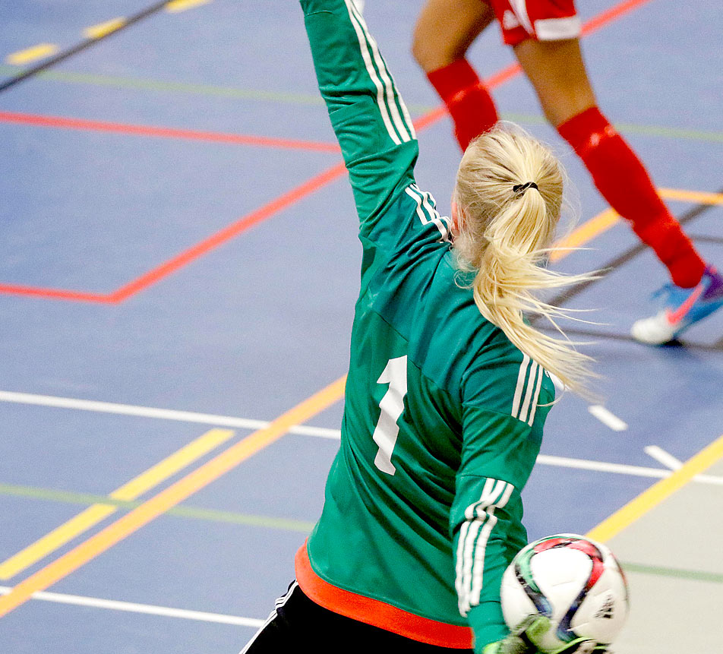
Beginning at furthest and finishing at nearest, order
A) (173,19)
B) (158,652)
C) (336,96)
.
(173,19) > (158,652) > (336,96)

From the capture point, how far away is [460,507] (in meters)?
5.07

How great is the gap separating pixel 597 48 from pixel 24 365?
6399 millimetres

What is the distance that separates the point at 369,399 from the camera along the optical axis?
5668mm

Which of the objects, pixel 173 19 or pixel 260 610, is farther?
pixel 173 19

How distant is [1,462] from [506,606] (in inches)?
213

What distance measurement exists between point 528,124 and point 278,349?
407 cm

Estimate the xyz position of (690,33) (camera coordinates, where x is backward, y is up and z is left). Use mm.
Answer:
(-17328, 1620, -1820)

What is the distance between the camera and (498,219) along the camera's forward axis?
529 cm

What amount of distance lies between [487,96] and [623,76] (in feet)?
16.2

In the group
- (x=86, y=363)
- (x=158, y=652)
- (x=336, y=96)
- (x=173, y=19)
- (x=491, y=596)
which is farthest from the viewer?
(x=173, y=19)

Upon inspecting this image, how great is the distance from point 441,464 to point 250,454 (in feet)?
15.9

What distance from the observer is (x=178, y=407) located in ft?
35.6

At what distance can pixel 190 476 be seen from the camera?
10.0m

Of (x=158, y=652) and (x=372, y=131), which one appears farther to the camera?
(x=158, y=652)

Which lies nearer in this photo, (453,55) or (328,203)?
(453,55)

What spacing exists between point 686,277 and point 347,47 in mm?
5486

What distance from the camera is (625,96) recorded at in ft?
52.1

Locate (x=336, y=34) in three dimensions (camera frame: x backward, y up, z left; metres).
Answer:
(-5.94, 0.55, 0.05)

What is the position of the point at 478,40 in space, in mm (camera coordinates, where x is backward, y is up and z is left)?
(-17517, 1600, -656)

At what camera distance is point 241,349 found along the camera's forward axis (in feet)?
38.2

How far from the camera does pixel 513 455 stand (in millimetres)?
5140

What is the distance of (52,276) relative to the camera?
12.6 meters
